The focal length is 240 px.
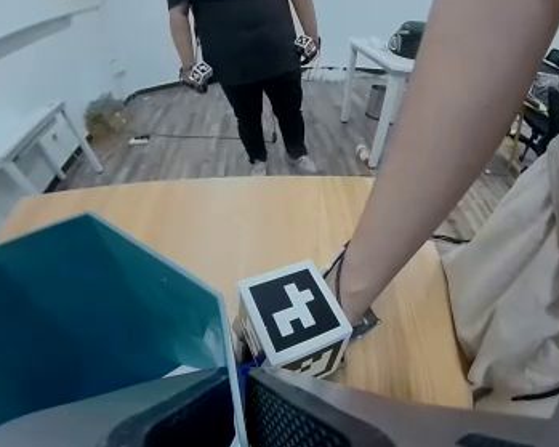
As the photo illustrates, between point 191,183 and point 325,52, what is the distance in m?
3.739

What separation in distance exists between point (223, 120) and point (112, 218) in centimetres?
224.0

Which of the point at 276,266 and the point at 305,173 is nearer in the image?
the point at 276,266

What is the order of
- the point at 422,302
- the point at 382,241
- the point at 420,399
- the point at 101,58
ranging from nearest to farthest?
the point at 382,241 < the point at 420,399 < the point at 422,302 < the point at 101,58

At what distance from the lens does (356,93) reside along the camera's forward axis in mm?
2956

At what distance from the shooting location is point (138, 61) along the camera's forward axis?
9.553 ft

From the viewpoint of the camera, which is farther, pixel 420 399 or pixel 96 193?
pixel 96 193

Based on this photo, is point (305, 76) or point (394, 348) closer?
point (394, 348)

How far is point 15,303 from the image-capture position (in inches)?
4.43

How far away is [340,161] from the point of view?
1.972 meters

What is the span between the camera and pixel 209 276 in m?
0.409

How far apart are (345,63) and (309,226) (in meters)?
3.917

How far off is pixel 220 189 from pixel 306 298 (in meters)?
0.435

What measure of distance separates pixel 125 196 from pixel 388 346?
657mm

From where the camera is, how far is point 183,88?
10.603 feet

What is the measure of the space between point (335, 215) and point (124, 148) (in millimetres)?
2559

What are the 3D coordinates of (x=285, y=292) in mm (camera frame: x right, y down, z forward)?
(5, 51, 175)

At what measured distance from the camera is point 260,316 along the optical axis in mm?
159

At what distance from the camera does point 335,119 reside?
244.9 centimetres

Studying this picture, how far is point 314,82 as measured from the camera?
125.76 inches

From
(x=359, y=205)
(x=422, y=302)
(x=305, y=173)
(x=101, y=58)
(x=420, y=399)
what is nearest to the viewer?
(x=420, y=399)

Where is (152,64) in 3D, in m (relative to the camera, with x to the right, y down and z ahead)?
(-1.766, -2.412, 2.994)

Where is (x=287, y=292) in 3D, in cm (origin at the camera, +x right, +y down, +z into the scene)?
(0.7, 5.1, 17.5)
